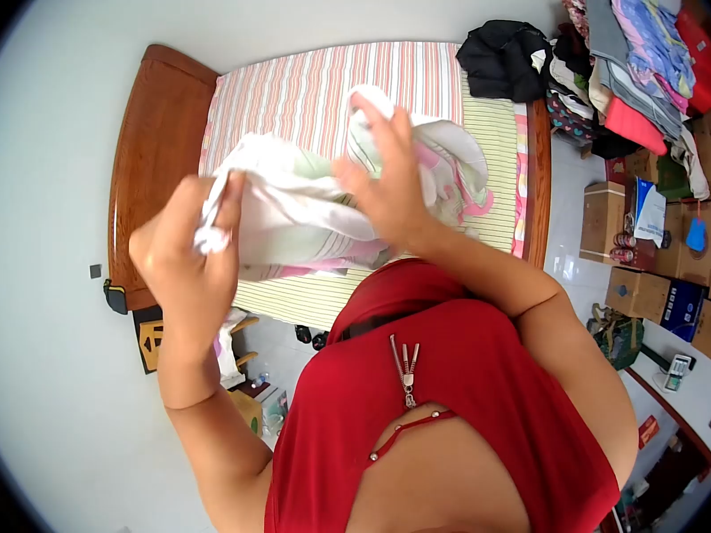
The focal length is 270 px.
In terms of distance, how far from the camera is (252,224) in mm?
191

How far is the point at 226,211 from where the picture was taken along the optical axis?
14.4 cm

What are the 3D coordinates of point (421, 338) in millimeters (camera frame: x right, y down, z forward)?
(67, 74, 267)

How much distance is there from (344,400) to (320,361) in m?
0.077

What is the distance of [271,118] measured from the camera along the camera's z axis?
4.835ft

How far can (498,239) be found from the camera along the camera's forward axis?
3.984 ft

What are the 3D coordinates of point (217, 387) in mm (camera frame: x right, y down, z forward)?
(-185, 163, 305)

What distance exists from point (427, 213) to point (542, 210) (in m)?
1.110

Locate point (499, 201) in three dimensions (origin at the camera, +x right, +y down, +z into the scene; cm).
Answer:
(70.7, -31.4, 118.6)

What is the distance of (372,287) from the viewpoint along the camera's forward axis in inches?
17.54

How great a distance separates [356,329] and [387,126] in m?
0.264

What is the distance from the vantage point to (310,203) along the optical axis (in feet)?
0.681

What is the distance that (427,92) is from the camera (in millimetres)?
1180

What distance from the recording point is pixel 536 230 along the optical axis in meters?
1.034

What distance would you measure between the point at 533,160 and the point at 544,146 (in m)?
0.093

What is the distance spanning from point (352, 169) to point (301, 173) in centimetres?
8.9

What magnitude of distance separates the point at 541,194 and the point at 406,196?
3.778 feet

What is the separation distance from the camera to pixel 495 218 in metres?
1.208
